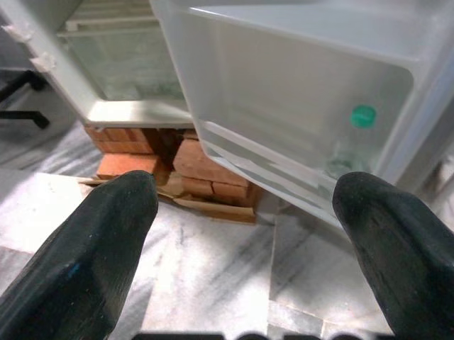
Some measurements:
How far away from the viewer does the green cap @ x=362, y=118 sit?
roughly 36 centimeters
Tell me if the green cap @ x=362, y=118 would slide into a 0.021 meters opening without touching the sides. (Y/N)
N
